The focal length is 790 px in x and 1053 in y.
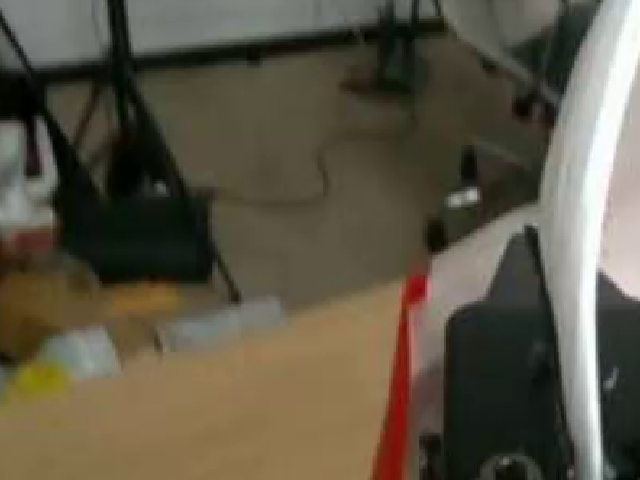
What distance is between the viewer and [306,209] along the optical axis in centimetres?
245.0

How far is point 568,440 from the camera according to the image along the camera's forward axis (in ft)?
0.351

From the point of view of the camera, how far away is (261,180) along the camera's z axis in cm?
255.1

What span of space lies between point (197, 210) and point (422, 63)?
4.494ft

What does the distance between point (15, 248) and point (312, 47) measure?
64.30 inches

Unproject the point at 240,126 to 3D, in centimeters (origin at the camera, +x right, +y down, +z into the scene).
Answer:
(-25.3, -28.4, 276.4)

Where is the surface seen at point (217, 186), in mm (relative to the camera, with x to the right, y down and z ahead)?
(-298, -120, 2508)

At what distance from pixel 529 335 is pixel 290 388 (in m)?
0.509

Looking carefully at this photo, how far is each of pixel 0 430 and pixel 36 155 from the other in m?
1.622

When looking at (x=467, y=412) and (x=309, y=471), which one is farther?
(x=309, y=471)

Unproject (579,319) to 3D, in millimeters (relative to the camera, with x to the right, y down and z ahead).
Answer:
(40, 9, 116)

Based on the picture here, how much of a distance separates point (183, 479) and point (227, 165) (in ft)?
6.785

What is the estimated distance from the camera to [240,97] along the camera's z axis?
2907 millimetres

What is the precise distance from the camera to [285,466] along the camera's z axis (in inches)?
22.22

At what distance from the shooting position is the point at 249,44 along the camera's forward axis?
3031mm

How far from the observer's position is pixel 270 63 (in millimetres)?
3107

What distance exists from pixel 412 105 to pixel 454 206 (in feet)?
1.956

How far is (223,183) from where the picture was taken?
99.34 inches

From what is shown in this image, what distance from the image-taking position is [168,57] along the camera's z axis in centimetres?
294.7
